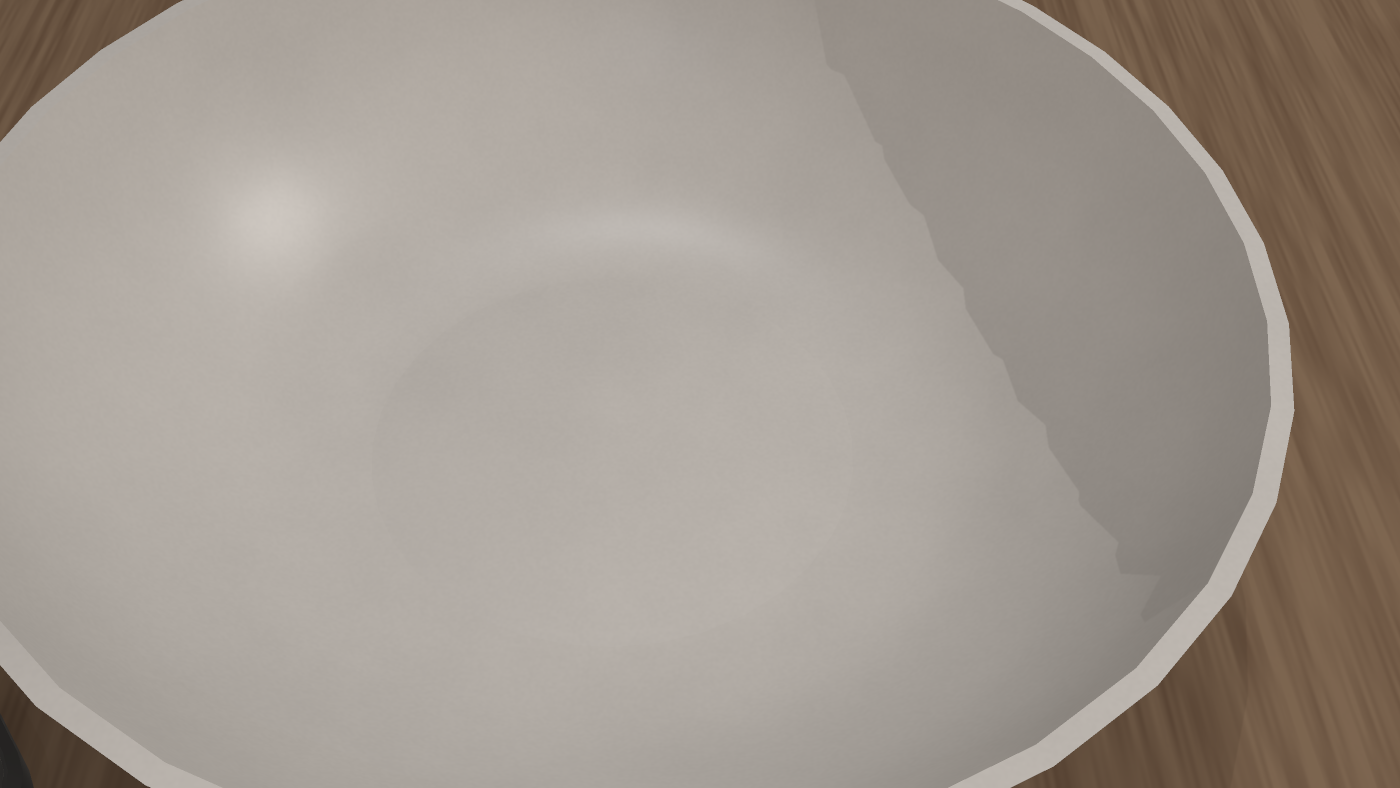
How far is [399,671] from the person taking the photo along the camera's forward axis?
21.1 centimetres

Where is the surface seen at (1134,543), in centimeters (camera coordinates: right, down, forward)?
(6.0, 2.1, 20.3)

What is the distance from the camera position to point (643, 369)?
0.26m

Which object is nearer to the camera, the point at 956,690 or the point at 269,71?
the point at 956,690

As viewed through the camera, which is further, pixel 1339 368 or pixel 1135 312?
pixel 1339 368

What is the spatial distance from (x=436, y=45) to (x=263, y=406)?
0.08m

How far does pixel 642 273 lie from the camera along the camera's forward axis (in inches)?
10.70

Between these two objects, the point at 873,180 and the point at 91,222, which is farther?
the point at 873,180

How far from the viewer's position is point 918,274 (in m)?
0.26

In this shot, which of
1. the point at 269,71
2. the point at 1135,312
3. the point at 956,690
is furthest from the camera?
the point at 269,71

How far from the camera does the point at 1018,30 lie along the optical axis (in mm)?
256

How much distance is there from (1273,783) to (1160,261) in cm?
8.0

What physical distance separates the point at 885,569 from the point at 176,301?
0.406ft

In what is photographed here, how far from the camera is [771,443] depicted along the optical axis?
0.804ft

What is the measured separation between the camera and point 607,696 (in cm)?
21.1

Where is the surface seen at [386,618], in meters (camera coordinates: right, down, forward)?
(-0.047, 0.034, 0.219)

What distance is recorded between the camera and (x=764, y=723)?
0.20 metres

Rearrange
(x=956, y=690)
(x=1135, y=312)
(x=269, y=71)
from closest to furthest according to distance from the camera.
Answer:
(x=956, y=690) → (x=1135, y=312) → (x=269, y=71)

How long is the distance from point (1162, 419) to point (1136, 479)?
1.1 centimetres

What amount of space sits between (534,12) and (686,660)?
13.2cm

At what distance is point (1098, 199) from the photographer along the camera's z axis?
0.804 ft

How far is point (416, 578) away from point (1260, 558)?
135 millimetres

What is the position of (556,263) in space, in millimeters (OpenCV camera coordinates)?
(-27, -24, 272)
